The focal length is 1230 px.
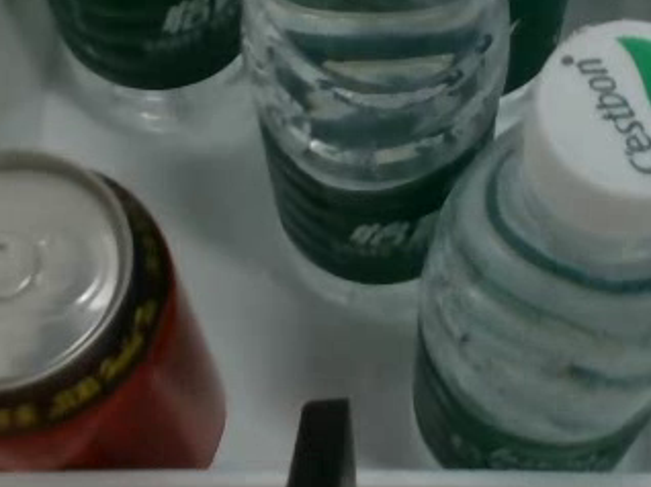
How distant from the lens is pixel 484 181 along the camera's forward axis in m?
0.221

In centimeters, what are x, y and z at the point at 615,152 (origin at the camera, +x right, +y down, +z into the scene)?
(4.3, -1.4, 18.2)

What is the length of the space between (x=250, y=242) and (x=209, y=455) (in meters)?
0.073

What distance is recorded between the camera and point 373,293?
0.344m

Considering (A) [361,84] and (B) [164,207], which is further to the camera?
(B) [164,207]

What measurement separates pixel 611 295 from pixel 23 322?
0.382 ft

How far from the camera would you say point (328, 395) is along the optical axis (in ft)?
1.180

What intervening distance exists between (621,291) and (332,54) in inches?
3.05

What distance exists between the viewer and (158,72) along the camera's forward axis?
357mm

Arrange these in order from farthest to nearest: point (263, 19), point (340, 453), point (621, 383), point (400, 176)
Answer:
point (400, 176) → point (263, 19) → point (621, 383) → point (340, 453)

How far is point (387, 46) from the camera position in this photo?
0.247 m

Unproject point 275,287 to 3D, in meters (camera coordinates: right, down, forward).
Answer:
(-0.015, 0.013, 0.374)

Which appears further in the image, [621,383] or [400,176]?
[400,176]

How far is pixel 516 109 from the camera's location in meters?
0.369

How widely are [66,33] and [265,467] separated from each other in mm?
133

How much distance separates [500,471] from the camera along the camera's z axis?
0.272 meters

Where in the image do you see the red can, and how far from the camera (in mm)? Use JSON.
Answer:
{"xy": [27, 322], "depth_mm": 252}

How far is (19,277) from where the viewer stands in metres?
0.255
